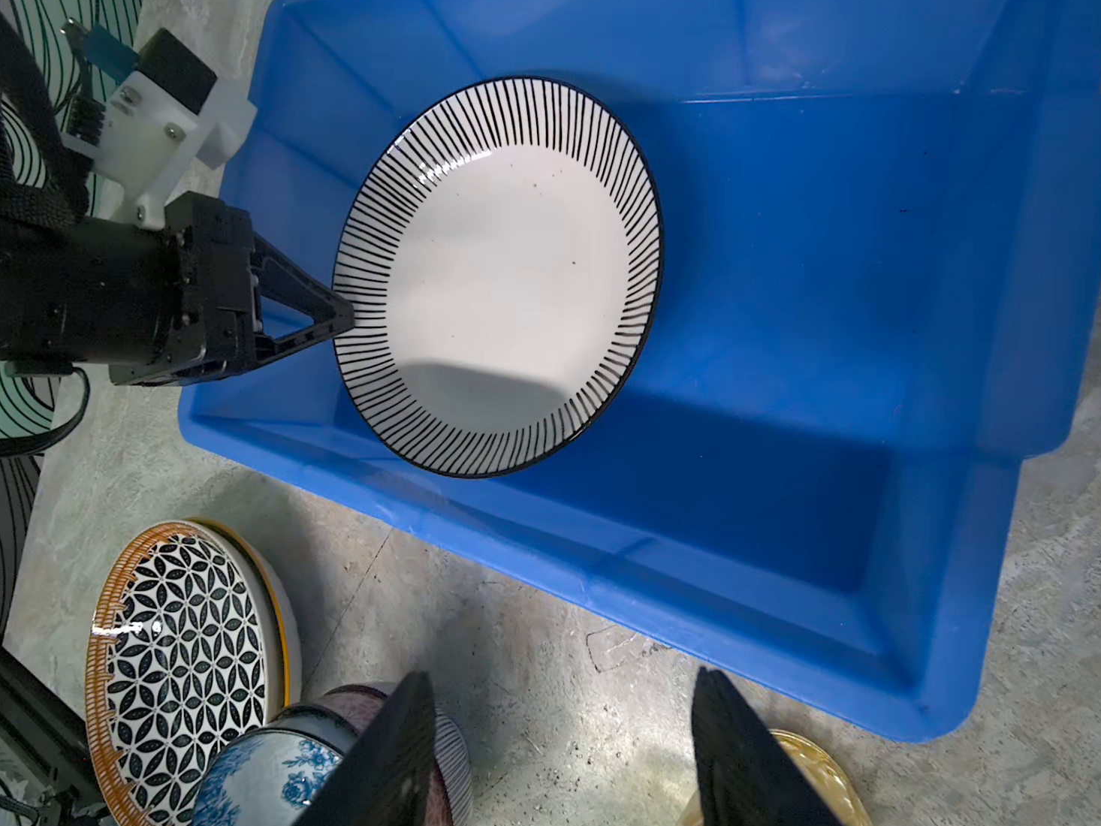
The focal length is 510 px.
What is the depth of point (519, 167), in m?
0.293
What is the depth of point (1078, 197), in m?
0.130
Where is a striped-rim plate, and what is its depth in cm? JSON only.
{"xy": [499, 277], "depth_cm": 29.9}
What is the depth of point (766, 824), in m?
0.065
